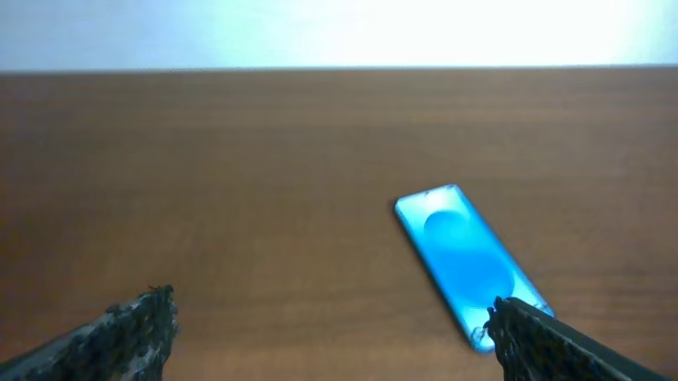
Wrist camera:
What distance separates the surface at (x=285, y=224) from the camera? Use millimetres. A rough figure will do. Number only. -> 346
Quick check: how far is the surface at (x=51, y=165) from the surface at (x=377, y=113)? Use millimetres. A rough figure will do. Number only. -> 405
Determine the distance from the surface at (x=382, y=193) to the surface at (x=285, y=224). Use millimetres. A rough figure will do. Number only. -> 111
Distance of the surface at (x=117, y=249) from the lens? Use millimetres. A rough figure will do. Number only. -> 324
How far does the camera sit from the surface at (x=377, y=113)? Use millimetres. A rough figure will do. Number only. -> 475
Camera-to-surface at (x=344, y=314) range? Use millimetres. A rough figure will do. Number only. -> 285
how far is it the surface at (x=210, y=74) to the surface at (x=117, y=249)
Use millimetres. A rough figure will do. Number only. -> 320
